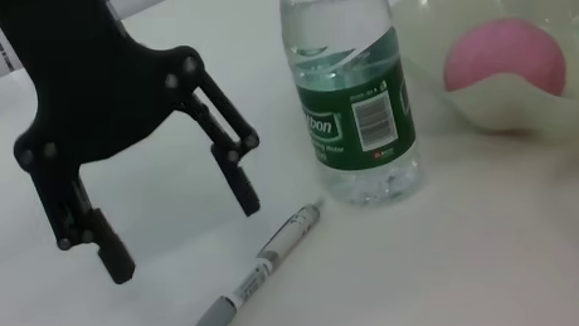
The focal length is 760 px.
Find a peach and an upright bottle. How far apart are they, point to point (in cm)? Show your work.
Peach: at (501, 56), depth ≈ 44.5 cm
Upright bottle: at (349, 78), depth ≈ 40.6 cm
Offset in the image plane ≈ 9.6 cm
Depth offset = 44.5 - 40.6 = 3.9 cm
Total distance = √(offset in the image plane² + depth offset²) = √(9.6² + 3.9²) = 10.4 cm
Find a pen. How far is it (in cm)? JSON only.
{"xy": [243, 288], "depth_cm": 41.1}
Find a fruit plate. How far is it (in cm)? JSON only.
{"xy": [551, 118], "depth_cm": 42.0}
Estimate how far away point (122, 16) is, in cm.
89.2
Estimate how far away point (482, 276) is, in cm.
37.8
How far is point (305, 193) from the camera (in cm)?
48.4
